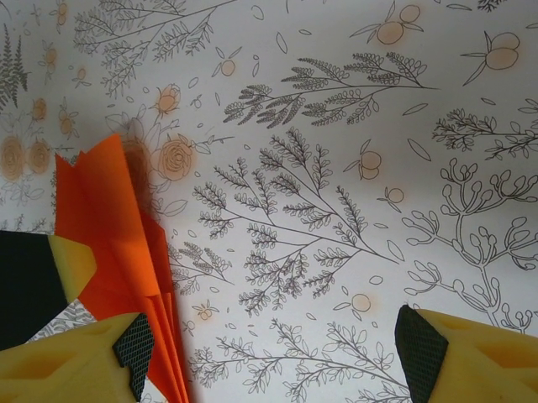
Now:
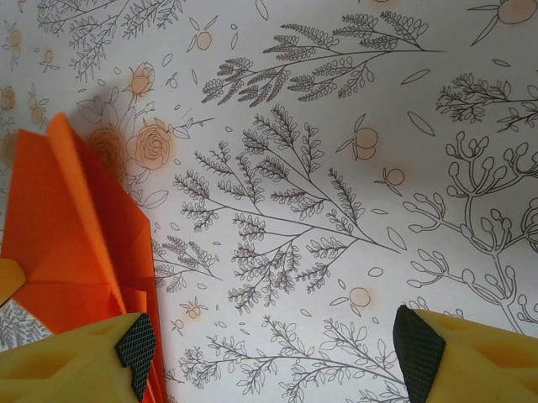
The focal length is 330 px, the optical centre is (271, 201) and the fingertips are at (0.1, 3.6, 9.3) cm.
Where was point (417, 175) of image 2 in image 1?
[415, 195]
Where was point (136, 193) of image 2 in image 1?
[156, 201]
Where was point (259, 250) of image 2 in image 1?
[270, 257]
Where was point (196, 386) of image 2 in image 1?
[203, 385]
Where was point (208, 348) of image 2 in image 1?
[217, 348]
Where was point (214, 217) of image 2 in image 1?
[230, 225]
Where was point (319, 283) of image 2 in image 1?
[324, 289]
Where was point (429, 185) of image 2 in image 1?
[425, 204]
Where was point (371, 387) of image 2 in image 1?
[369, 387]
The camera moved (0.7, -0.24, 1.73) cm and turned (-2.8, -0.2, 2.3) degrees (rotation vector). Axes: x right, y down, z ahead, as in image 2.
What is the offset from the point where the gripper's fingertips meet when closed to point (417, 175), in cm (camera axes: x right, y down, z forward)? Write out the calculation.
In image 1: (415, 195)
Lens distortion: small
With the camera's turn undone = (415, 195) rotated by (2.8, 0.2, -2.3) degrees = (416, 173)
Parallax in y = 173 - 175 = -2 px, too small to triangulate
Depth ≈ 13.2 cm
Right of the camera = (x - centre x) × depth / focal length = (417 - 271) × 13.2 / 330 = 5.8 cm
Down from the camera = (y - centre y) × depth / focal length = (175 - 201) × 13.2 / 330 = -1.0 cm
From the fingertips = (right, down, depth) - fingertips = (5.8, -1.0, 13.2) - (0.1, 3.6, 9.3) = (5.7, -4.6, 3.9) cm
If I closed now, would that point be between the fingertips? no
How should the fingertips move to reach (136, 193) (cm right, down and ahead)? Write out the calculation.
In image 1: (156, 201)
Lens distortion: small
With the camera's turn undone = (156, 201) rotated by (2.8, 0.2, -2.3) degrees = (157, 189)
Parallax in x = 157 - 136 = 21 px
Pixels from centre = 157 - 271 = -114 px
Depth = (focal length × move right - pixels from centre × move ahead) / parallax = (330 × 0.7 - (-114) × 1.73) / 21 = (231 - (-197.22)) / 21 = 428.22 / 21 = 20.4 cm
Right of the camera = (x - centre x) × depth / focal length = (136 - 271) × 20.4 / 330 = -8.3 cm
Down from the camera = (y - centre y) × depth / focal length = (193 - 201) × 20.4 / 330 = -0.5 cm
From the fingertips = (right, down, depth) - fingertips = (-8.3, -0.5, 20.4) - (0.1, 3.6, 9.3) = (-8.4, -4.1, 11.1) cm
If I closed now, would that point be between the fingertips? no
